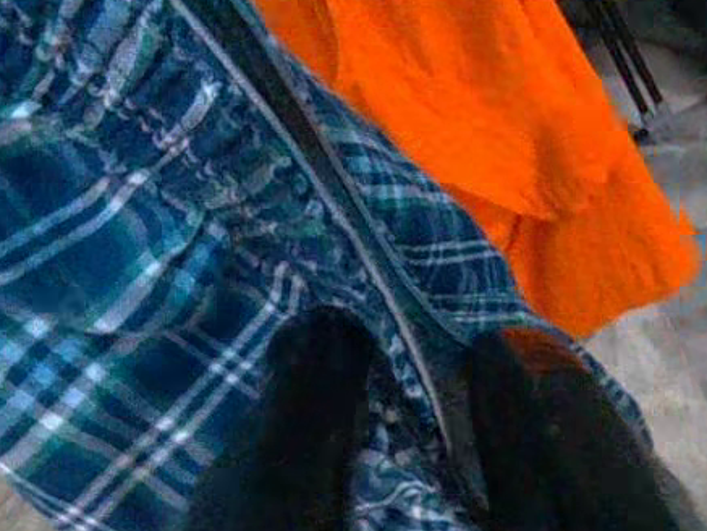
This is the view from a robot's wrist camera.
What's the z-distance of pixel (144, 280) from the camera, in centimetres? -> The distance from the camera to pixel (144, 280) is 9.9 cm.
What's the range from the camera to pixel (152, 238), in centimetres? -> Pixel (152, 238) lies at roughly 9.9 cm from the camera.
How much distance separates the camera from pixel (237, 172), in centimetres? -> Pixel (237, 172) sits 8.8 cm from the camera.
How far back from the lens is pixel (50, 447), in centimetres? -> The distance from the camera to pixel (50, 447) is 9.9 cm.
